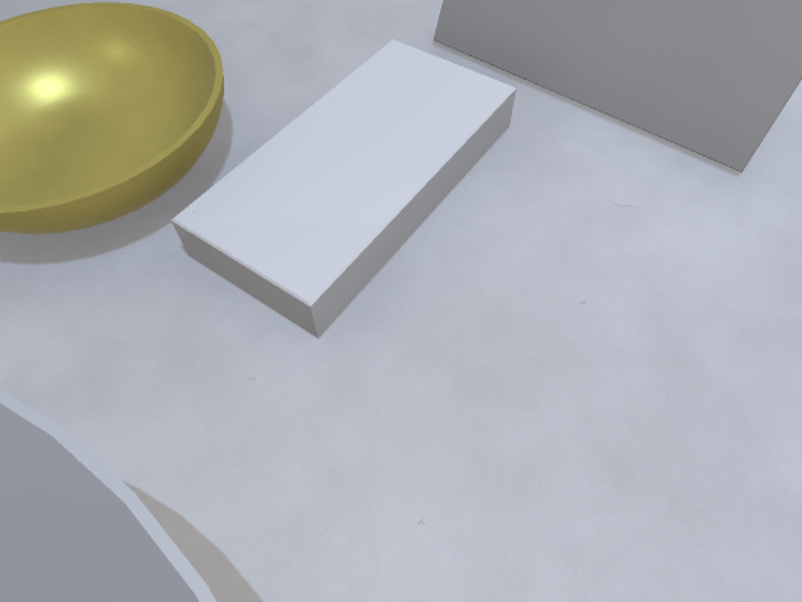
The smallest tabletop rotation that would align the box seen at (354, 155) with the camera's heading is 36 degrees.
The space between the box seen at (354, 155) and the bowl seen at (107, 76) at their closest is 1.2 cm.
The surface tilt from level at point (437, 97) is 0 degrees.
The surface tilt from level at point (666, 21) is 67 degrees.
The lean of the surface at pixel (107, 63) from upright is 41 degrees.
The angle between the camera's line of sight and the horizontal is 56 degrees.
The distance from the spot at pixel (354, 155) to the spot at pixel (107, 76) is 14.3 cm.
